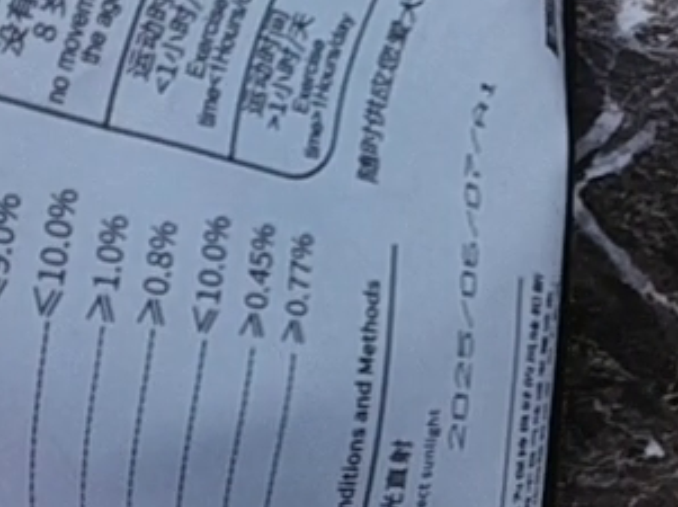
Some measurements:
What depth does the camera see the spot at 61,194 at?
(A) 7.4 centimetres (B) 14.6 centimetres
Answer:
(A)
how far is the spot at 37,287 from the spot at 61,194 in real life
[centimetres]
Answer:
0.9 centimetres
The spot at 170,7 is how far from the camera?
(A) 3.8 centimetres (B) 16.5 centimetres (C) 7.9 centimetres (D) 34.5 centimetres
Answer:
(C)
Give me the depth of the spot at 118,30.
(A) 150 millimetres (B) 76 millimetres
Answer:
(B)
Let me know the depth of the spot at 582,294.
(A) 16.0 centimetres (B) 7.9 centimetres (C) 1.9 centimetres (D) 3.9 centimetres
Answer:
(A)
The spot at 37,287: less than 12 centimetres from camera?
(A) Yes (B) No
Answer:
(A)
